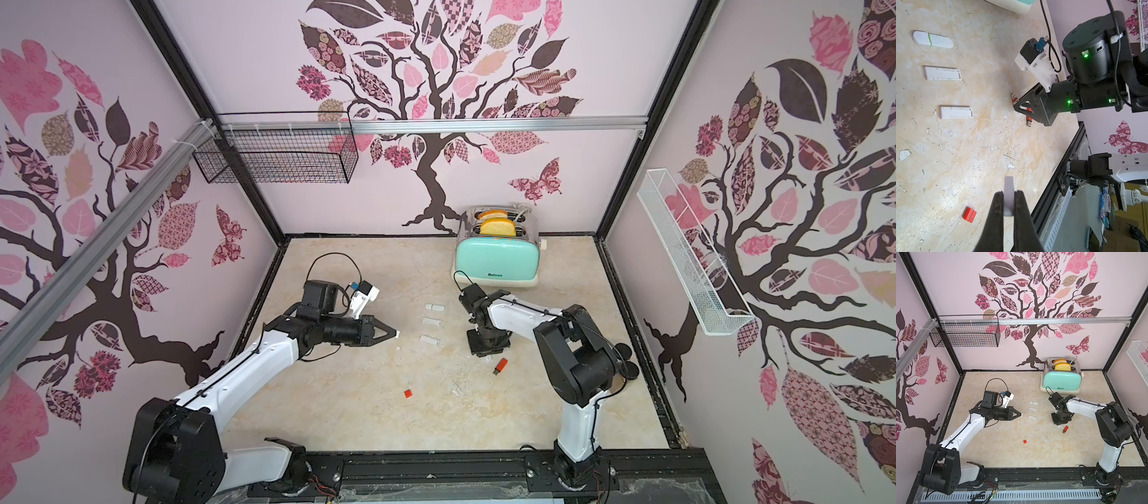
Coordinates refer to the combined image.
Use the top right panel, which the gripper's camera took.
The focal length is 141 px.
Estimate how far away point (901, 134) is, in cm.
17.9
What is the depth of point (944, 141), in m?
0.217
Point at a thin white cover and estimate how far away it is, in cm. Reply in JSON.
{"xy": [1008, 185], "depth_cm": 9.8}
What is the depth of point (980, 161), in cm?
26.0
